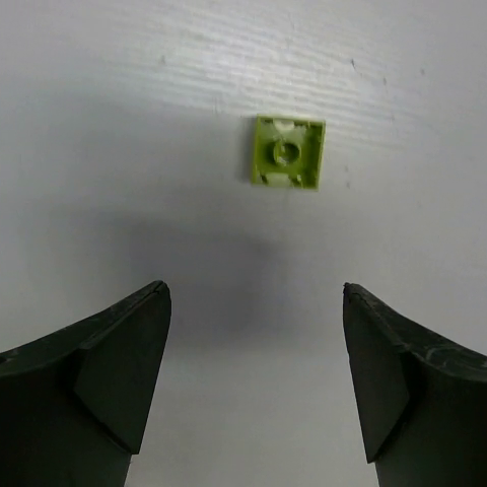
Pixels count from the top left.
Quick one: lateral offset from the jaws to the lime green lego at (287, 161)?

Maybe 0.013 meters to the right.

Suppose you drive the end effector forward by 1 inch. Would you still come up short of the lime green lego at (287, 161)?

Yes.

